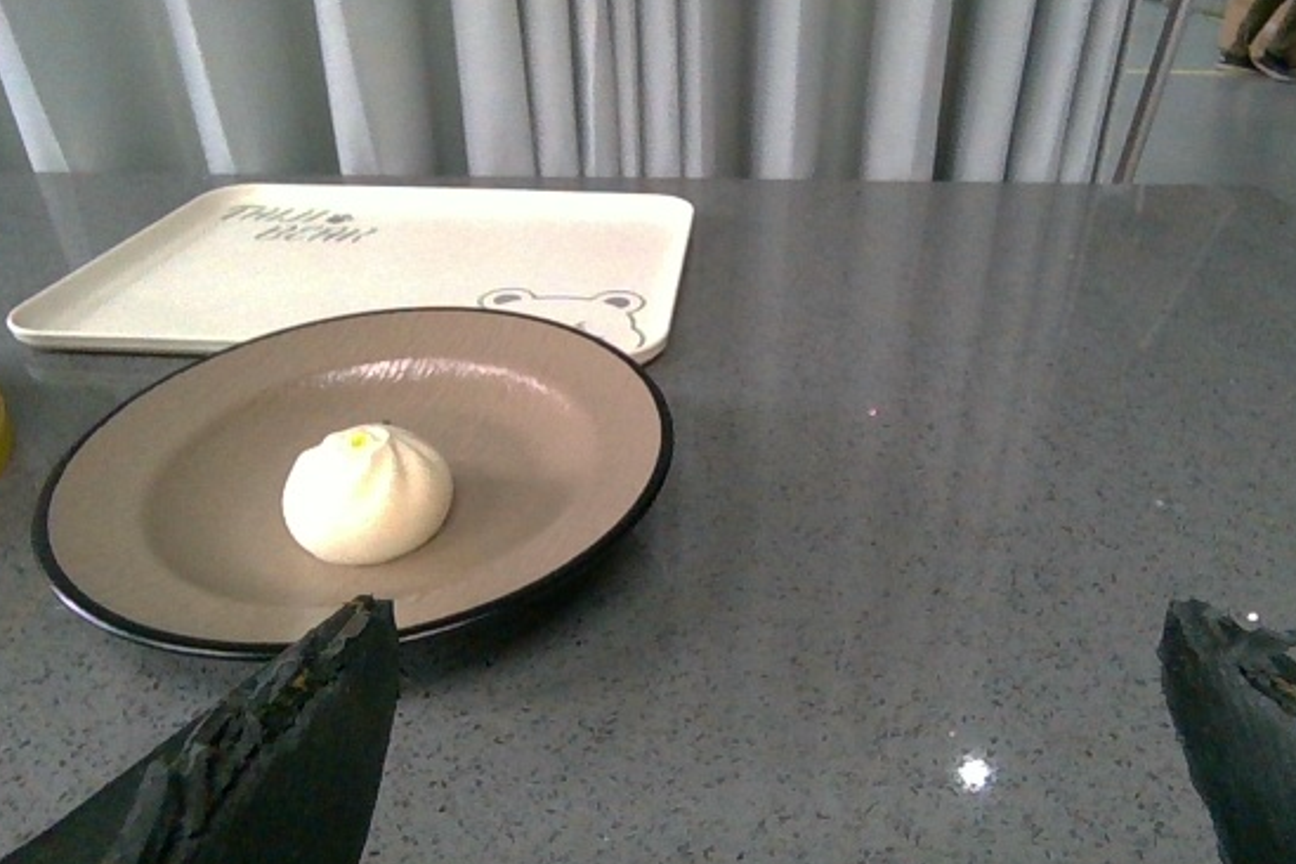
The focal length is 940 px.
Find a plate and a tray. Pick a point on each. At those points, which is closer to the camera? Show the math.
Plate: at (187, 522), depth ≈ 33.7 cm
Tray: at (397, 251), depth ≈ 64.1 cm
Depths: 33.7 < 64.1
Closer to the camera: plate
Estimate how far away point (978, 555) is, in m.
0.365
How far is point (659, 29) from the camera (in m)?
0.725
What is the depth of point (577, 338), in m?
0.424
